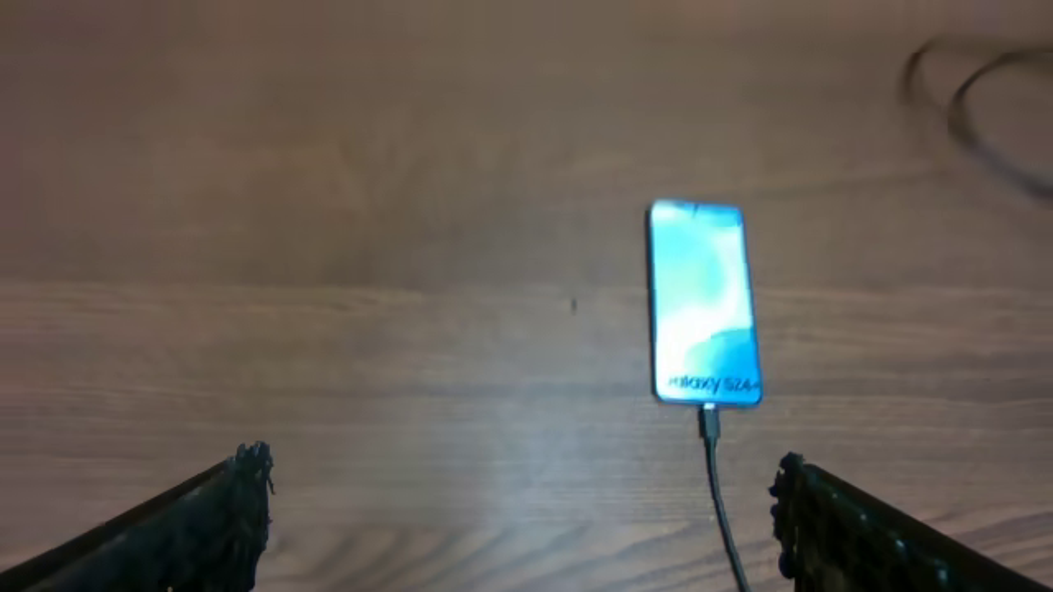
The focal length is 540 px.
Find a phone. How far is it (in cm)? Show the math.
Position in the image: (703, 336)
Edges: (650, 304), (750, 301)
Size in pixels = sqrt((750 - 650)**2 + (304 - 301)**2) = 100 px
Real size ~ 7.6 cm
Depth = focal length * real size / size in pixels = 540 * 7.6 / 100 = 41.0 cm
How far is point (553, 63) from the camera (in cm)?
48.1
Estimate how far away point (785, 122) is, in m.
0.478
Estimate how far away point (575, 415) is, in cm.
36.0
